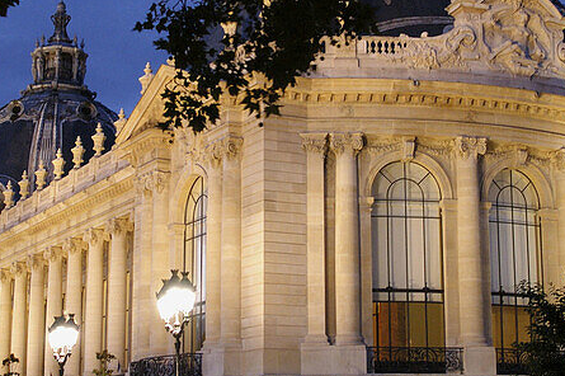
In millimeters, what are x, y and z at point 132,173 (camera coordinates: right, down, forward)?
(-5998, -586, 48472)

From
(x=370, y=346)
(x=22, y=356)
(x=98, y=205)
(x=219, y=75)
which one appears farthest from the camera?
(x=22, y=356)

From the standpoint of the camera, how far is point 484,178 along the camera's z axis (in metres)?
38.2

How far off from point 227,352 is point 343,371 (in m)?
3.53

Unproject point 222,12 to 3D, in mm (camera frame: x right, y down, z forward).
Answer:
(-731, -2154, 14827)

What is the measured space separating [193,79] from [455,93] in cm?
2332

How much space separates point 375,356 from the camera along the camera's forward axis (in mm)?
36470

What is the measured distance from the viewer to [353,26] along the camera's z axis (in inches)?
576

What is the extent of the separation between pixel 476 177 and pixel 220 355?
9.68m

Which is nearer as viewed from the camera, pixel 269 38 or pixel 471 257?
pixel 269 38

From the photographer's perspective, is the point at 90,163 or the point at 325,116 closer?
the point at 325,116

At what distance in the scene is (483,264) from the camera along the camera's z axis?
3747 cm

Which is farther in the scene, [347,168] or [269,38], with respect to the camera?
[347,168]

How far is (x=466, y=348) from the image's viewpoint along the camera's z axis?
3628 centimetres

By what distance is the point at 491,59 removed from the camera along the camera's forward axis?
38307 mm

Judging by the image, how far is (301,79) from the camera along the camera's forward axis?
36685 mm

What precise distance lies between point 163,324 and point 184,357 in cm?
315

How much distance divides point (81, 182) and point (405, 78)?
964 inches

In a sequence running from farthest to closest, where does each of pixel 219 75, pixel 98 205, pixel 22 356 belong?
pixel 22 356, pixel 98 205, pixel 219 75

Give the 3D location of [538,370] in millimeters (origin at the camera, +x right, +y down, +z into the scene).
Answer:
(5094, 3618, 24046)

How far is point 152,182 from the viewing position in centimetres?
4303

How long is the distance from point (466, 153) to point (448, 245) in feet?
9.66

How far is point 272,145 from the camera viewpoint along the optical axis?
36.8 meters
